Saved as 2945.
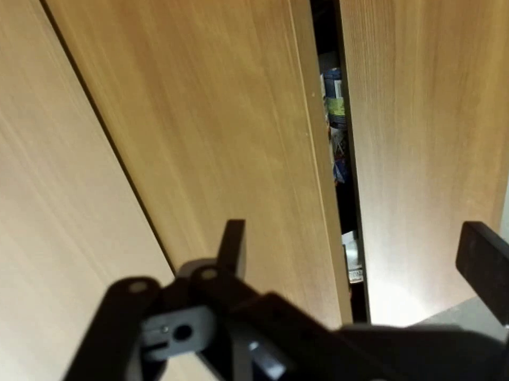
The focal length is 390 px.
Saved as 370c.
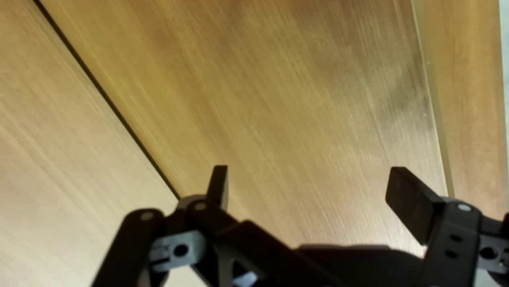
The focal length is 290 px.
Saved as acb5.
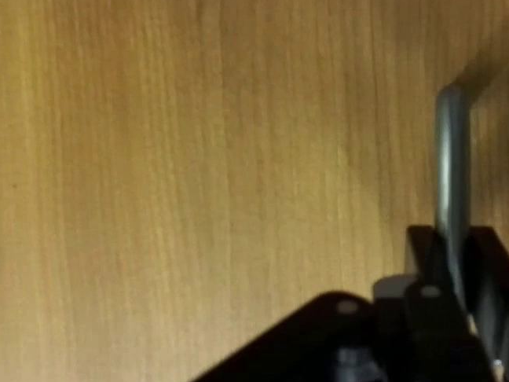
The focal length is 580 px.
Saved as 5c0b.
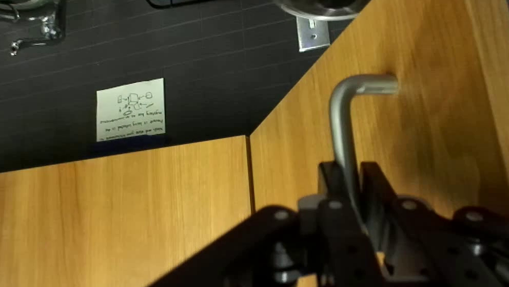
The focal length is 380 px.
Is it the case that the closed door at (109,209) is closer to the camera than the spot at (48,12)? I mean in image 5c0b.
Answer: Yes.
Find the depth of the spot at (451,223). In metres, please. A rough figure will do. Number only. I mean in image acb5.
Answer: 0.16
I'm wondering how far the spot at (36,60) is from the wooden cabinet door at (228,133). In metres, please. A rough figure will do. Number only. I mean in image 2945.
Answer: 0.26
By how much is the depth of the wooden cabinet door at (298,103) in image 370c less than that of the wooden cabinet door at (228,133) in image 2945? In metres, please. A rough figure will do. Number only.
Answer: 0.13
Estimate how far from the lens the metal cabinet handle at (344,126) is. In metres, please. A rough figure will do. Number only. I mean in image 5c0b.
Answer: 0.16
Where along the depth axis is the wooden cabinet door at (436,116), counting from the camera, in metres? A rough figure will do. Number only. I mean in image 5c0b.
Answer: 0.14
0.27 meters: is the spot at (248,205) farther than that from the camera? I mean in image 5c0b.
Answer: Yes.
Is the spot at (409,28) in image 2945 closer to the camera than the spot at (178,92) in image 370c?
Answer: No.
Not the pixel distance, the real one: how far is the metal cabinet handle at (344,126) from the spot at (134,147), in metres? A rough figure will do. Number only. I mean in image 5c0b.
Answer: 0.72
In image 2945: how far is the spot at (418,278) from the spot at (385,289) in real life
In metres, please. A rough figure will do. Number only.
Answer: 0.08
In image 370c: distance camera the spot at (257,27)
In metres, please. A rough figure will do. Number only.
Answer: 0.18
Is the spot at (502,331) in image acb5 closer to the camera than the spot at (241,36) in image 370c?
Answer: Yes.
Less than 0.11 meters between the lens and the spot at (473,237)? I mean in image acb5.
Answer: No.
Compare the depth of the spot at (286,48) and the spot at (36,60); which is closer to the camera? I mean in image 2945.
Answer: spot at (286,48)
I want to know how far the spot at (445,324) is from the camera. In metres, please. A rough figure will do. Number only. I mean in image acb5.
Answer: 0.11
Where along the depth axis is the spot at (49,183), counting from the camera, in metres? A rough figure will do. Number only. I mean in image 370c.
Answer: 0.34
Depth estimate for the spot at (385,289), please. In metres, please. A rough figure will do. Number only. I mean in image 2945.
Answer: 0.77
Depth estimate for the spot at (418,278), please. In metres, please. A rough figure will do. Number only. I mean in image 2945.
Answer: 0.79
